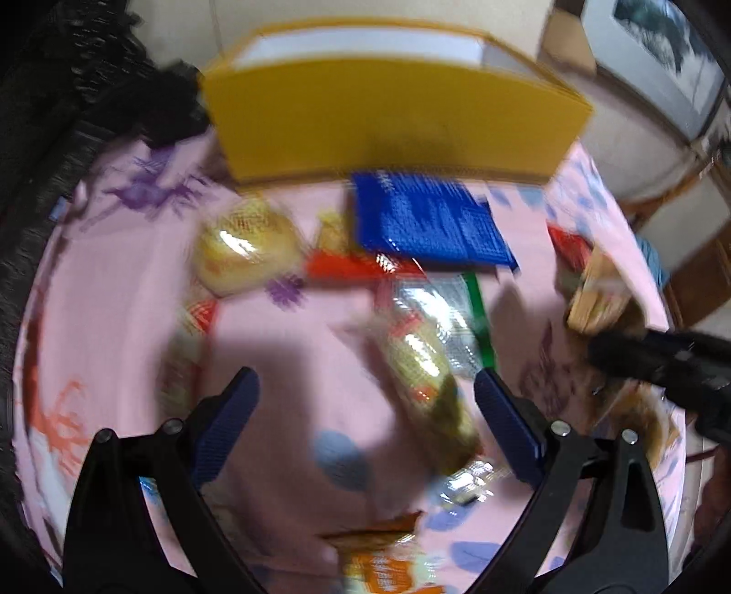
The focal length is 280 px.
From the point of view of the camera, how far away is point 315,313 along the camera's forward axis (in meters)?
0.179

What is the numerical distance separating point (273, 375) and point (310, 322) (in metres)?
0.041

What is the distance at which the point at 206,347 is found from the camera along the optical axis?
6.31 inches

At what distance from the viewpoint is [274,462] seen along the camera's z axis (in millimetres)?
135

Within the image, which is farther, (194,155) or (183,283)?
(194,155)

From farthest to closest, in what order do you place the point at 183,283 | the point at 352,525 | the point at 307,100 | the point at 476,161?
the point at 476,161
the point at 183,283
the point at 307,100
the point at 352,525

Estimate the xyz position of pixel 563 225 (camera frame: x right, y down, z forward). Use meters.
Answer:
(0.203, -0.067, 0.229)

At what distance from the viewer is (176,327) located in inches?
6.11

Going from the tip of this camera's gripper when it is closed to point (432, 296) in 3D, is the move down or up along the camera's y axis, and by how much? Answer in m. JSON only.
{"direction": "up", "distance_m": 0.031}

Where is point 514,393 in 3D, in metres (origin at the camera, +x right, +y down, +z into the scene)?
(0.098, 0.068, 0.157)

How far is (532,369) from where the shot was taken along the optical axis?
0.165 metres

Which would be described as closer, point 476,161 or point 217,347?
point 217,347

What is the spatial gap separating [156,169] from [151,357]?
23.8 cm

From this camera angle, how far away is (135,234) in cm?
20.4

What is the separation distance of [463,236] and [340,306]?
9.1 cm

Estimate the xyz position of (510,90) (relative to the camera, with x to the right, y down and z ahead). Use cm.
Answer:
(10.7, -14.8, 14.7)

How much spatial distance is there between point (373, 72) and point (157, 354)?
24.2cm

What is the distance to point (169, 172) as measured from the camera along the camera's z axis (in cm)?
24.4

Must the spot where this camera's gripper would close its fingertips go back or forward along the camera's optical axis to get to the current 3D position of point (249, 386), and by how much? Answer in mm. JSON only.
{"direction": "back", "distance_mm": 32}

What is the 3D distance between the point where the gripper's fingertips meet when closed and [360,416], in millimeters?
43

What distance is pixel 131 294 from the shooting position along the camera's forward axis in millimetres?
177

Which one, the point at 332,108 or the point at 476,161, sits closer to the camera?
the point at 332,108

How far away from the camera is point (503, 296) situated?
0.189 meters

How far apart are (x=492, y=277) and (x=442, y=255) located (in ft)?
0.208

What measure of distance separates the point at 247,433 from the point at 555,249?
0.283 meters

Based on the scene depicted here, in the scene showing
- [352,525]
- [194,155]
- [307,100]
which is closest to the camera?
[352,525]

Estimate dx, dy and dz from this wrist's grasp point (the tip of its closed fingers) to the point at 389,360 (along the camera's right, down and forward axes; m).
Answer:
(0.012, -0.001, 0.001)
